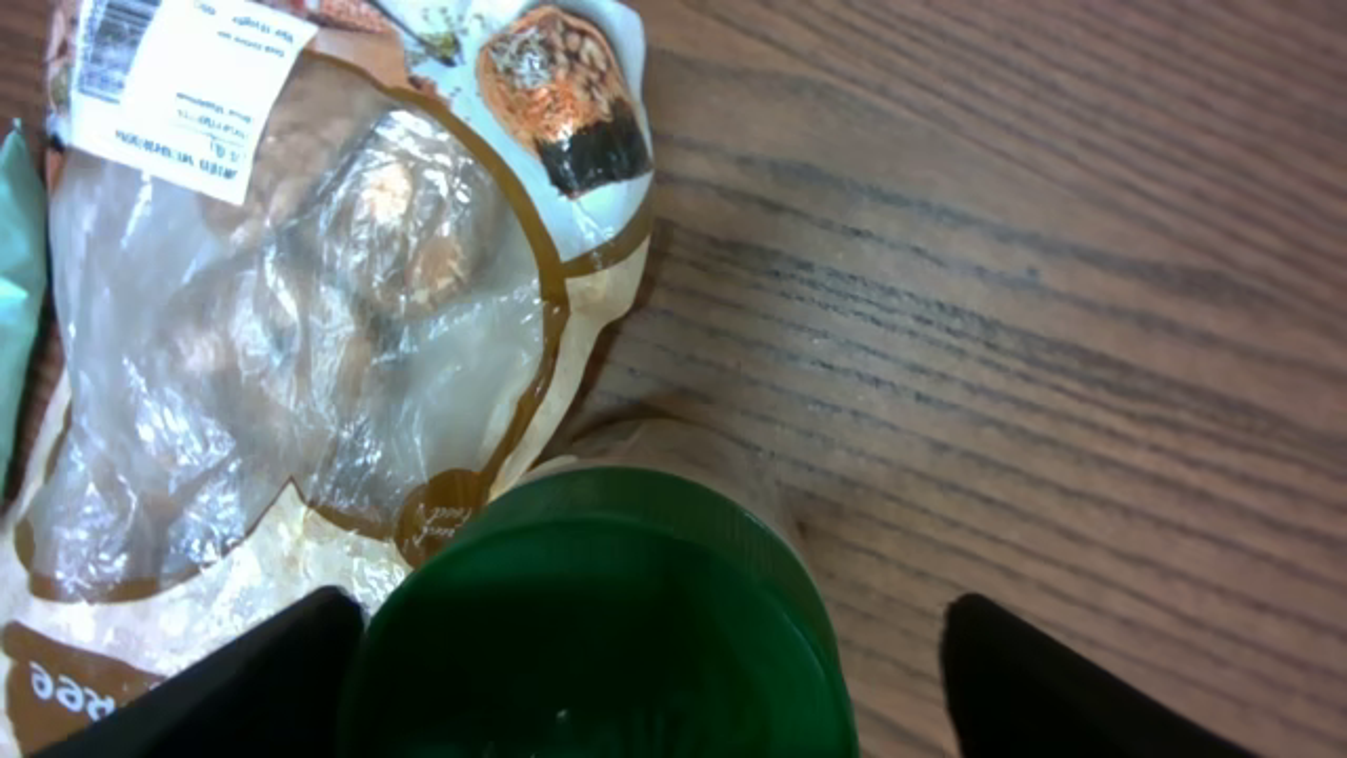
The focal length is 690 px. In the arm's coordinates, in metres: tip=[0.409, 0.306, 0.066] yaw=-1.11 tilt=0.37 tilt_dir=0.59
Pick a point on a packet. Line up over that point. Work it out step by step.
Packet: at (329, 333)
Spot straight below the gripper: (666, 626)
Gap right in the picture ≈ -0.073 m
Gap up in the picture ≈ 0.040 m
Picture right, in the arm's axes = (cos(yaw), sin(yaw)) = (cos(-1.11), sin(-1.11)) = (0.445, -0.896)
Picture up, in the arm's axes = (-sin(yaw), cos(yaw)) = (0.896, 0.445)
Move = gap right * picture right + gap up * picture up = -0.073 * (0.445, -0.896) + 0.040 * (0.896, 0.445) = (0.003, 0.083) m
Target = tip + move = (0.409, 0.306) + (0.003, 0.083) = (0.412, 0.389) m
Distance to move = sqrt(0.003^2 + 0.083^2) = 0.083 m
Lined up before moving (within 0.02 m)? 0.083 >= 0.02, so no
